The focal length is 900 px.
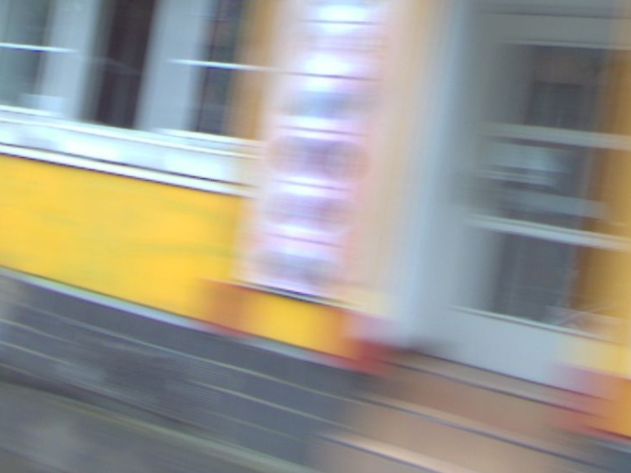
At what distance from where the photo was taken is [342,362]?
4649 mm

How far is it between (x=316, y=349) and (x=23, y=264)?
7.00 feet

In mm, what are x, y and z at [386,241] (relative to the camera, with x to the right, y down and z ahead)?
(348, 24, 4690)

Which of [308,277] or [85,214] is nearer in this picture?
[308,277]

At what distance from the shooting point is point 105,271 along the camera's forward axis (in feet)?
17.7

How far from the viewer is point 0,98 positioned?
653cm

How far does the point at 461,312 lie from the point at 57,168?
2727 millimetres

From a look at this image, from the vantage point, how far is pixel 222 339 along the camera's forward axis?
496 cm

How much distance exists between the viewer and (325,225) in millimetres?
4783

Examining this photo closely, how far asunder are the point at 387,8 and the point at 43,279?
2.66 meters

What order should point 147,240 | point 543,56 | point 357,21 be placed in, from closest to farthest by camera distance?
point 357,21
point 147,240
point 543,56

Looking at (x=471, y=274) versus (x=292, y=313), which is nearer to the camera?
(x=292, y=313)

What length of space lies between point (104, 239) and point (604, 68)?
3.87 meters

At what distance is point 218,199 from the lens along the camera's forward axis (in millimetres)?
5203

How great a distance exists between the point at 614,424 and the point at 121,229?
2853mm

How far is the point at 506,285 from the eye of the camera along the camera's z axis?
709 centimetres

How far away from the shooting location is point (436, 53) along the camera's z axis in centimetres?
487

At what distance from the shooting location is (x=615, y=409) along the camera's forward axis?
4.14 meters

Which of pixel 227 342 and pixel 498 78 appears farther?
pixel 498 78

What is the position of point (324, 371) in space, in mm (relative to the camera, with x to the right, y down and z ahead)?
(36, 670, 4755)

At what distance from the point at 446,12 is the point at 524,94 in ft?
6.94

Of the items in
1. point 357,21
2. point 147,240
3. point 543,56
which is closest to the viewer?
point 357,21

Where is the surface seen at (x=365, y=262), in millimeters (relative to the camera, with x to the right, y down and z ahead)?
(243, 124, 4652)
